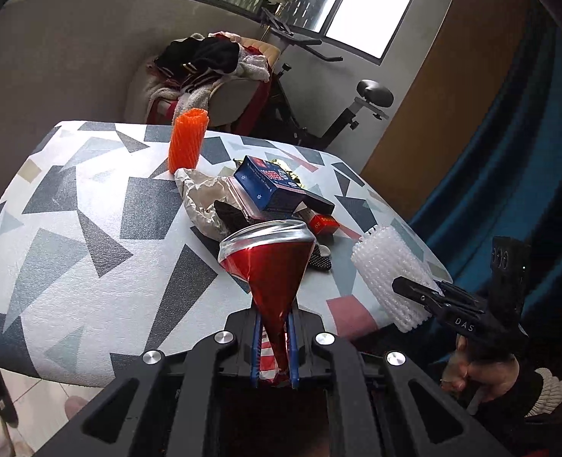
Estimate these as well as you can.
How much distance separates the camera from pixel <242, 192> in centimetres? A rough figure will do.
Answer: Around 34 cm.
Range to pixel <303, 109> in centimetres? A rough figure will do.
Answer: 144 cm or so.
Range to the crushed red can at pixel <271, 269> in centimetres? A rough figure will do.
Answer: Estimated at 10 cm.
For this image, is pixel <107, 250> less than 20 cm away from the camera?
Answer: No
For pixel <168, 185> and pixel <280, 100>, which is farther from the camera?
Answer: Pixel <280, 100> sits farther back.
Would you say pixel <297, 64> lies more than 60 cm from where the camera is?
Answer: Yes
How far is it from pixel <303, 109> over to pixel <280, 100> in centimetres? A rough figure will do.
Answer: Looks like 26 cm.
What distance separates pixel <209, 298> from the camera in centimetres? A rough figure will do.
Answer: Estimated at 26 cm.
